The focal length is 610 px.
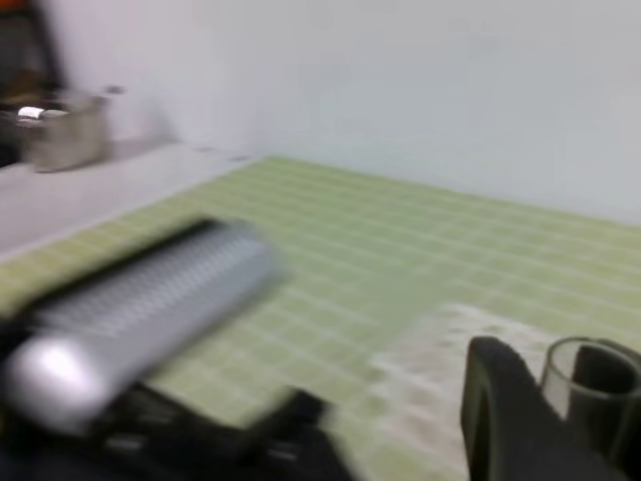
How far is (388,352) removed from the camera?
1.558ft

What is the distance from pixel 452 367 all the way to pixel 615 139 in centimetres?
45.1

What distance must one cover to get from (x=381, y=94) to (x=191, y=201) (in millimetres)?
364

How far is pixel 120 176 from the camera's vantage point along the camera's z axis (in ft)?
4.22

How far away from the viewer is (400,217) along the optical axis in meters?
0.87

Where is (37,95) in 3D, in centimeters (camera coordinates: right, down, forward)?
(-65.1, -38.8, 146.8)

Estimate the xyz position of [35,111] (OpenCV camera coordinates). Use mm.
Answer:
(-610, -325, 1366)

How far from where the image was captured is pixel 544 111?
79.2 cm

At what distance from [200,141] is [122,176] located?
215 mm

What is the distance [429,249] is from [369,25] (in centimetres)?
38.5

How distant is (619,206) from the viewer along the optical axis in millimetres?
773

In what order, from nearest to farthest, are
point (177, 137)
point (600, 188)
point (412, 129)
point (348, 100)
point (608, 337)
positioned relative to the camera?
1. point (608, 337)
2. point (600, 188)
3. point (412, 129)
4. point (348, 100)
5. point (177, 137)

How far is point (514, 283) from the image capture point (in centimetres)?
67.2

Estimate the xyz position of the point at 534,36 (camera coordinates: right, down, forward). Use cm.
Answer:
(27.8, -27.4, 76.0)

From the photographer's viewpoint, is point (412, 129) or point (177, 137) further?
point (177, 137)

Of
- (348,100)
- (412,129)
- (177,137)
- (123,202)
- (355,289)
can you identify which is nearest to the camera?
(355,289)

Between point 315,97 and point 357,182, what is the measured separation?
18.1cm

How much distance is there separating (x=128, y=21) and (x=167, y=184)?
0.50 m

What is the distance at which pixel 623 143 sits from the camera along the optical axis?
738mm

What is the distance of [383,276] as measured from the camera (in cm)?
72.5

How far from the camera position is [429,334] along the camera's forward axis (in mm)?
489

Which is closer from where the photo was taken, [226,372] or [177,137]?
[226,372]

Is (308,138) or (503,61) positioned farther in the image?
(308,138)
